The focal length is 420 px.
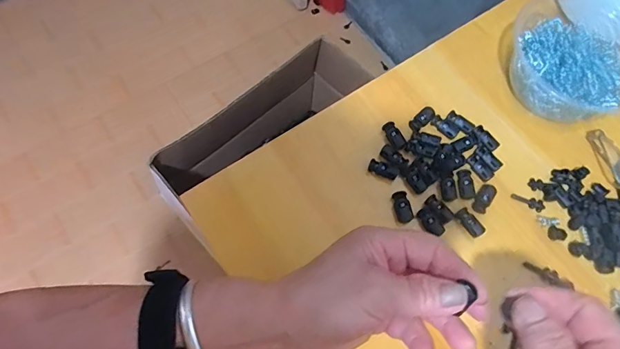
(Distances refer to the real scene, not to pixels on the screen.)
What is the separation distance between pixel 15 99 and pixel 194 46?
0.45 m

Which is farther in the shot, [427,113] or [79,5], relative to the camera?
[79,5]

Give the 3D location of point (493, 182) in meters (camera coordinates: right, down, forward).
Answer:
(0.168, 0.007, 0.389)

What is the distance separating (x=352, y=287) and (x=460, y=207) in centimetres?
19.1

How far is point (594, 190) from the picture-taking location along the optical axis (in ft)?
1.28

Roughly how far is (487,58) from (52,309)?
0.44m

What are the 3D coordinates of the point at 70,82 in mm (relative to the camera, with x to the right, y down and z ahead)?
(-599, -230, 1061)

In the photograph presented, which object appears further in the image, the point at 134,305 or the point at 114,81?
the point at 114,81

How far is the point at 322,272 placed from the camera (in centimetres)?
24.2

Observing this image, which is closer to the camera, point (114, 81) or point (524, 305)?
point (524, 305)

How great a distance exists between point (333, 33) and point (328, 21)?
1.39 inches

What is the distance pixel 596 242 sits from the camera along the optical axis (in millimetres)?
365

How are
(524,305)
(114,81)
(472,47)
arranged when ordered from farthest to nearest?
(114,81) > (472,47) > (524,305)

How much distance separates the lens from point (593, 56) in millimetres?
417

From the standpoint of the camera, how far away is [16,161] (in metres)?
0.99

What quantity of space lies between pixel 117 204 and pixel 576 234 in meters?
0.86

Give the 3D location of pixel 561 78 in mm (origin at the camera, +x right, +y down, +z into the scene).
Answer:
(243, -93, 411)

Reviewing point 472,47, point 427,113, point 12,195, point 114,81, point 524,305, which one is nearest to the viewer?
point 524,305

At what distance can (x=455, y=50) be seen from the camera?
45.4cm

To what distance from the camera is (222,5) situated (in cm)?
119.6

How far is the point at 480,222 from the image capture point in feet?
1.23

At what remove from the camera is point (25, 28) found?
113.3cm

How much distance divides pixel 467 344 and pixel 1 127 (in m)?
1.14
